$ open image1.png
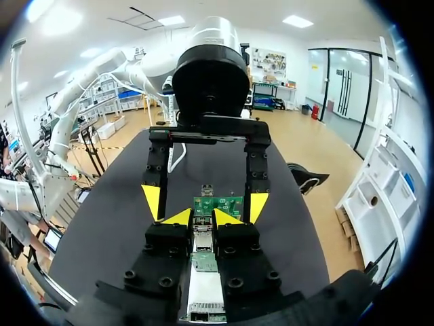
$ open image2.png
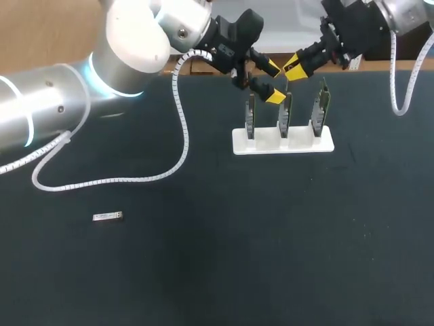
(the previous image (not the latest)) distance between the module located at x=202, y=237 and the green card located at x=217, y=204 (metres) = 0.08
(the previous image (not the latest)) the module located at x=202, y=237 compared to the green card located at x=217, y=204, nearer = module
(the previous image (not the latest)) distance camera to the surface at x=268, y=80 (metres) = 3.20
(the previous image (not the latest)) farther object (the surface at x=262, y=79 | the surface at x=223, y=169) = surface at x=262, y=79
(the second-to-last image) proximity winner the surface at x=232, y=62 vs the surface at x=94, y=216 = surface at x=232, y=62
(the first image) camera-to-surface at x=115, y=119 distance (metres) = 2.86
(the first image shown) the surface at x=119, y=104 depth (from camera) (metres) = 3.61
